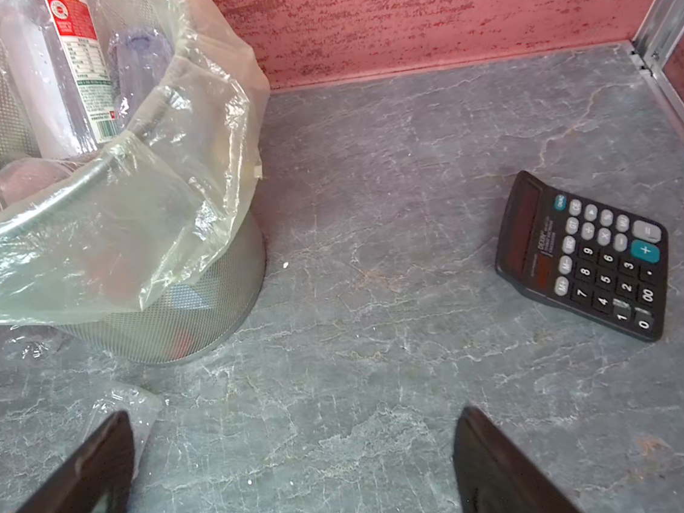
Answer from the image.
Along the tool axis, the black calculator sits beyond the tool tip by 268 millimetres.
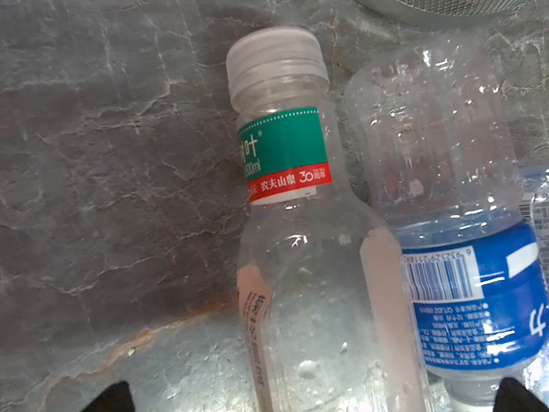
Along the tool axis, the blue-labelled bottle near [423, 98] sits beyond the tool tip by 81 millimetres.
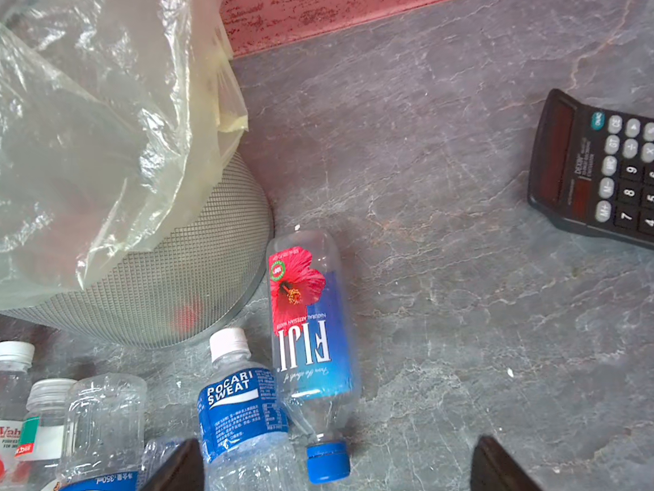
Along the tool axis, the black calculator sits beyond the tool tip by 250 millimetres.
